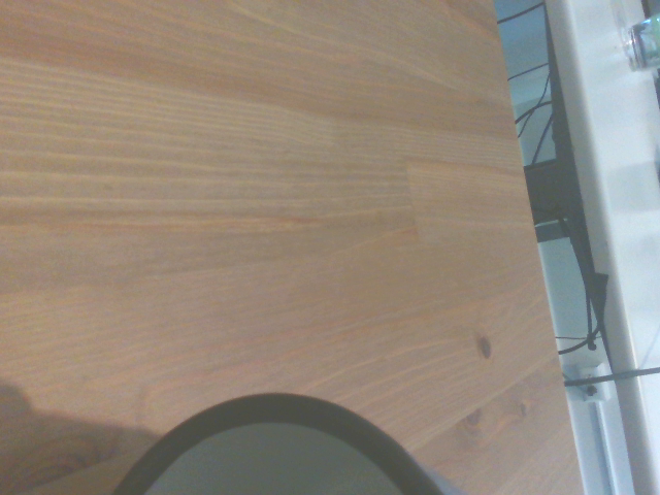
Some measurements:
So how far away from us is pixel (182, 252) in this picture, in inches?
Somewhere near 7.6 inches.
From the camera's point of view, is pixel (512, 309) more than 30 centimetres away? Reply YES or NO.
YES
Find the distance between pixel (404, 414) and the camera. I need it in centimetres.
Somewhere near 28.0 centimetres.
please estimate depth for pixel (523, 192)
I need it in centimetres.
Roughly 45.3 centimetres from the viewpoint.
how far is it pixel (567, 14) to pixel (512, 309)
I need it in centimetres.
I'd say 39.5 centimetres.
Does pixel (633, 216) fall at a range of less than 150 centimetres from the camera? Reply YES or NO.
YES
